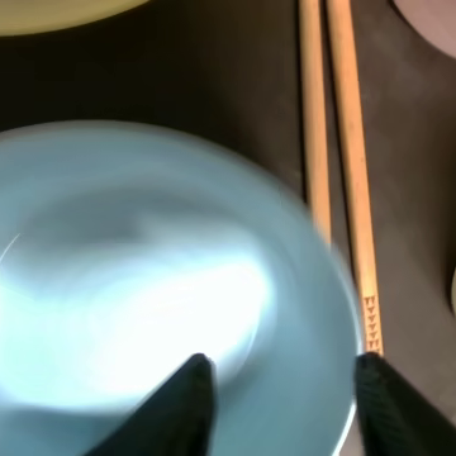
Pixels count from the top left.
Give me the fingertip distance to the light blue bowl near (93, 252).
6.7 centimetres, roughly.
